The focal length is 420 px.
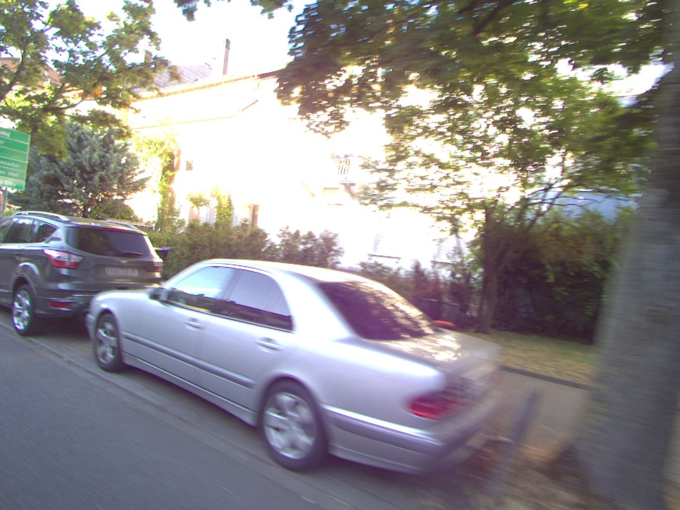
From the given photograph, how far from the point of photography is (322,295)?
10.9 ft

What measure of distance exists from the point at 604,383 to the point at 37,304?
8.43 metres

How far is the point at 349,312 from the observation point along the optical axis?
3.30 m

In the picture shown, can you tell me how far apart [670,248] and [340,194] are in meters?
16.0

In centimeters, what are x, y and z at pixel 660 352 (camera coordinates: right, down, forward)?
(193, 56, 253)

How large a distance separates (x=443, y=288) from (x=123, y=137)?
9.94m

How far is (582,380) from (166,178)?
77.6ft

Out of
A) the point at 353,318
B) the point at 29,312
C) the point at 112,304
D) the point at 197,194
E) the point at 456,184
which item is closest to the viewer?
the point at 353,318

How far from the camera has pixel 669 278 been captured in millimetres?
2589

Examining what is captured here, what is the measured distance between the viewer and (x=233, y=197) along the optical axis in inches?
864

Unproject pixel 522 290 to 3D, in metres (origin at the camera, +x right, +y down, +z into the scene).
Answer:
(4.85, 0.92, 11.17)

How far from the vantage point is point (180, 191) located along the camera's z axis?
2463 centimetres

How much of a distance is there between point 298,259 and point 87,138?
11.7m

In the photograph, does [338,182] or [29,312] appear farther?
[338,182]

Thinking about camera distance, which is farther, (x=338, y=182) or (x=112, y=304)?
(x=338, y=182)

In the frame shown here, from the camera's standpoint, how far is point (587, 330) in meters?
10.7

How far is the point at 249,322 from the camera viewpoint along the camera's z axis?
5276 millimetres

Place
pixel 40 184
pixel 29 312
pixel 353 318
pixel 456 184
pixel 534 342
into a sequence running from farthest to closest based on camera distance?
pixel 40 184
pixel 456 184
pixel 534 342
pixel 29 312
pixel 353 318

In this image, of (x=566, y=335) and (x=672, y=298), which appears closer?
(x=672, y=298)

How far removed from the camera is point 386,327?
10.4 ft

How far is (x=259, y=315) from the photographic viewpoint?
3.61m

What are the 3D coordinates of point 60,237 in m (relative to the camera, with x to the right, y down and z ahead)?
(-3.86, -0.23, 5.75)

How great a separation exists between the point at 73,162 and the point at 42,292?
12296 mm
